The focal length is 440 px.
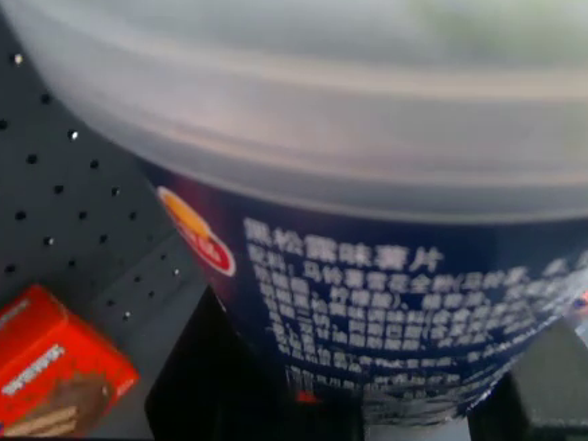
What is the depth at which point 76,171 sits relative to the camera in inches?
17.48

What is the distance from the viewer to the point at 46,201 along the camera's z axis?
0.436 m

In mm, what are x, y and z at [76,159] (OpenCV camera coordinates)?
(-210, -59, 440)

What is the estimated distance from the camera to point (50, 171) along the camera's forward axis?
16.93 inches

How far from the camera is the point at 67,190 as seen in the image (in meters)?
0.446

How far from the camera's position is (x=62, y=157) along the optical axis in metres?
0.433

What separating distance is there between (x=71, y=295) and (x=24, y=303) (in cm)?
5.5

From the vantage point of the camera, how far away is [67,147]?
0.432 metres

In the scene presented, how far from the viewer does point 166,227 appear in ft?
1.757

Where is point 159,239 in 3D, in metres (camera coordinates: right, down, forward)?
(-0.158, 0.023, 0.535)

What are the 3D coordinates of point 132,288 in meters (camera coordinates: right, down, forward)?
(-0.190, 0.081, 0.534)

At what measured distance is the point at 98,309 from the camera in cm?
51.3

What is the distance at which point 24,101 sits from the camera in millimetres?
396
